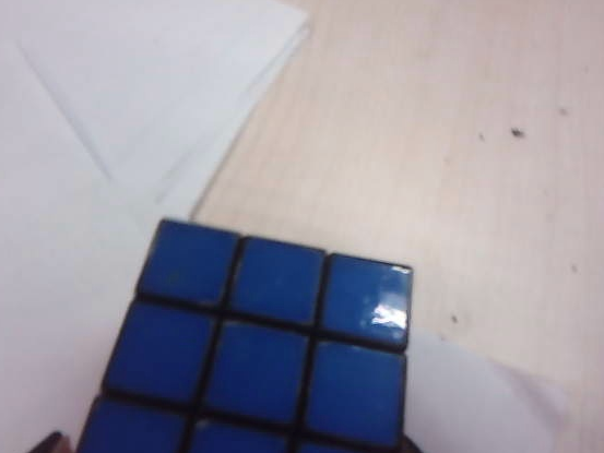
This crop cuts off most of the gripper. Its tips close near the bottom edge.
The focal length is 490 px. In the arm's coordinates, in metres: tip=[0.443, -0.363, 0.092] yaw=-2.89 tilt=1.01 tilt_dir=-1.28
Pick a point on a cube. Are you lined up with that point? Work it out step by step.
Cube: pixel (258, 368)
Spot straight below the gripper: (227, 439)
Error right in the picture ~ 0.006 m
Error up in the picture ~ 0.012 m
Picture right, in the arm's axes = (cos(yaw), sin(yaw)) = (cos(-2.89), sin(-2.89)) = (-0.969, -0.249)
Picture up, in the arm's axes = (-sin(yaw), cos(yaw)) = (0.249, -0.969)
Move = error right * picture right + error up * picture up = 0.006 * (-0.969, -0.249) + 0.012 * (0.249, -0.969) = (-0.003, -0.013) m
Target = tip + move = (0.443, -0.363) + (-0.003, -0.013) = (0.440, -0.376) m
Length of the move = sqrt((-0.003)**2 + (-0.013)**2) = 0.013 m
Lined up (within 0.02 m)? 0.013 < 0.02, so yes
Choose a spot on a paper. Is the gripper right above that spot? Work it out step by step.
Paper: pixel (483, 419)
Spot straight below the gripper: (227, 439)
Error right in the picture ~ 0.069 m
Error up in the picture ~ 0.014 m
Picture right, in the arm's axes = (cos(yaw), sin(yaw)) = (cos(-2.89), sin(-2.89)) = (-0.969, -0.249)
Picture up, in the arm's axes = (-sin(yaw), cos(yaw)) = (0.249, -0.969)
Move = error right * picture right + error up * picture up = 0.069 * (-0.969, -0.249) + 0.014 * (0.249, -0.969) = (-0.063, -0.031) m
Target = tip + move = (0.443, -0.363) + (-0.063, -0.031) = (0.380, -0.394) m
Length of the move = sqrt((-0.063)**2 + (-0.031)**2) = 0.070 m
Lined up (within 0.02 m)? 0.070 >= 0.02, so no
